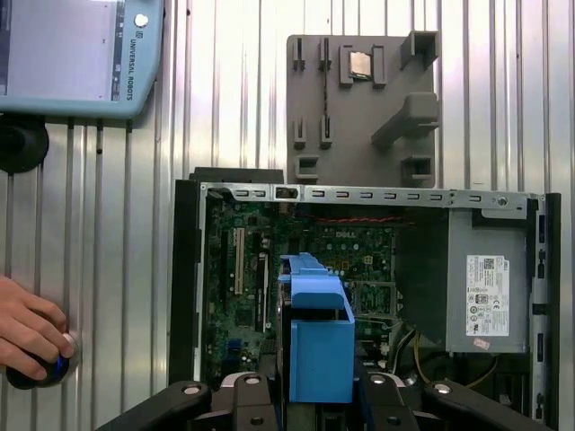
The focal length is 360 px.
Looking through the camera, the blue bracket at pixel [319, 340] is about 0.116 m away.
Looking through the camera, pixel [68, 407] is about 0.480 m away.
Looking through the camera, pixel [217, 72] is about 0.502 m away.
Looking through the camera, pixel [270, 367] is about 0.134 m away.
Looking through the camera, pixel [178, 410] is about 0.097 m away.
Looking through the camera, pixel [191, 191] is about 0.320 m away.
